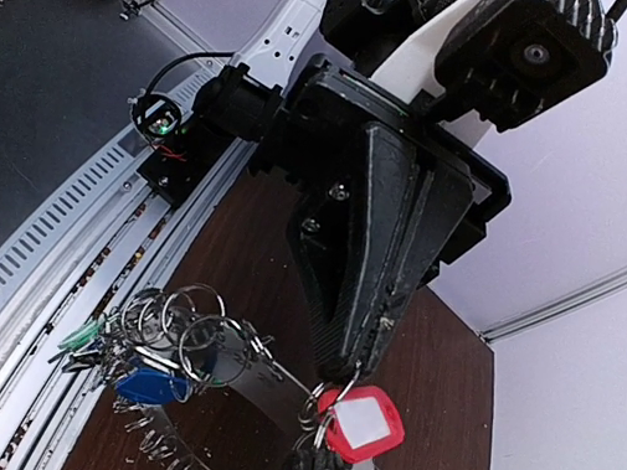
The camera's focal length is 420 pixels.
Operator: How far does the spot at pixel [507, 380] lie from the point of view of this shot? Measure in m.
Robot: 0.828 m
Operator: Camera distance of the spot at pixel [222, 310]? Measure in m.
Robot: 0.468 m
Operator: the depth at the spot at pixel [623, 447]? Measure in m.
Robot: 0.526 m
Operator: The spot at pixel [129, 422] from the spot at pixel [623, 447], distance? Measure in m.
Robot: 0.756 m
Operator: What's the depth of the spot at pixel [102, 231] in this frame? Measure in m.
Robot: 0.404 m
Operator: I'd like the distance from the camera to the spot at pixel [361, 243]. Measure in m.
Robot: 0.122 m
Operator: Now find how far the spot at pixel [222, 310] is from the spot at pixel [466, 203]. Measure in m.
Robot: 0.376 m
